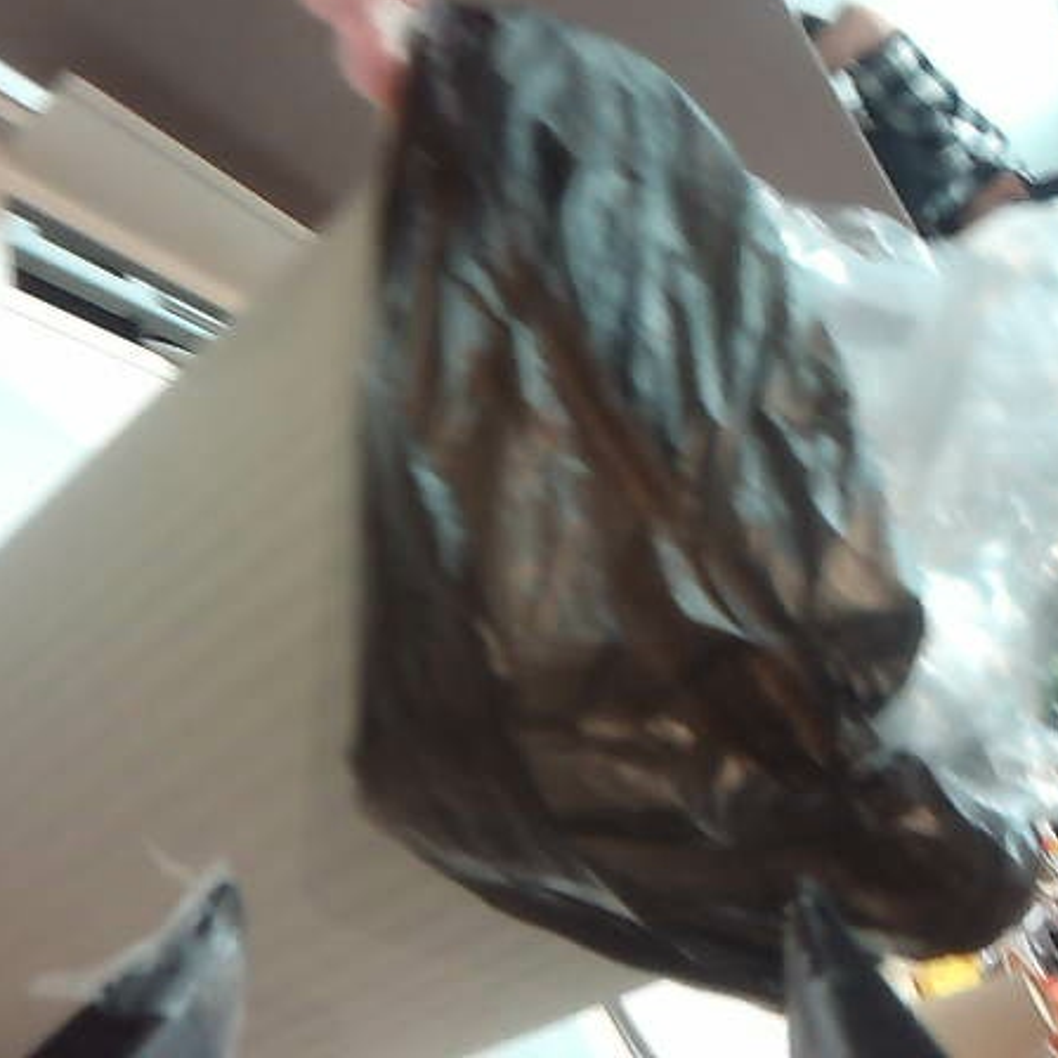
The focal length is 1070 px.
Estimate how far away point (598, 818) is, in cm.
14.6
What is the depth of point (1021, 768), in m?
0.19
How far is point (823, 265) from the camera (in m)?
0.24
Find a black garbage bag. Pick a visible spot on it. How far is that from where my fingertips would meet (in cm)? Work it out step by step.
Where the fingertips would meet: at (510, 924), depth ≈ 9.5 cm
Black garbage bag: at (645, 622), depth ≈ 15.2 cm
Ahead = object depth - fingertip depth = 15.2 - 9.5 = 5.7 cm
Right of the fingertips ≈ 1.4 cm
Down from the fingertips ≈ -2.0 cm
Total distance = sqrt(ahead^2 + right^2 + down^2) = sqrt(5.7^2 + 1.4^2 + (-2.0)^2) = 6.2 cm
